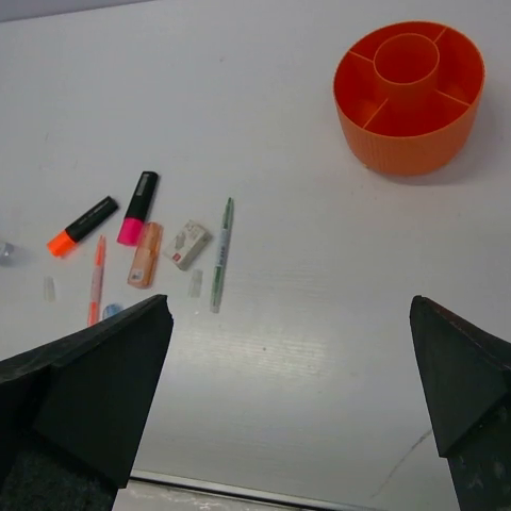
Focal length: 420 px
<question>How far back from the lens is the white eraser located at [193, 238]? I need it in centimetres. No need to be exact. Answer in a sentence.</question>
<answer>From the viewpoint of this photo, the white eraser located at [193, 238] is 50 cm away.</answer>
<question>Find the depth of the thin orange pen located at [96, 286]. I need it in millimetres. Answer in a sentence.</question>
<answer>Seen from the camera, the thin orange pen located at [96, 286] lies at a depth of 527 mm.</answer>
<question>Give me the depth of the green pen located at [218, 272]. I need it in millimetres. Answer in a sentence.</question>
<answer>In this image, the depth of the green pen located at [218, 272] is roughly 496 mm.</answer>
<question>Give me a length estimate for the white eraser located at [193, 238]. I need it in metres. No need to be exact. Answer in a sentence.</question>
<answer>The object referred to as the white eraser located at [193, 238] is roughly 0.05 m long.</answer>
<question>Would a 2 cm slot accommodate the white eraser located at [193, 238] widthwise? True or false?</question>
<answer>false</answer>
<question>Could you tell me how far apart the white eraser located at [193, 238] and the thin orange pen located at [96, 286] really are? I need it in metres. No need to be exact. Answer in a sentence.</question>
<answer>The Euclidean distance from the white eraser located at [193, 238] to the thin orange pen located at [96, 286] measures 0.15 m.</answer>
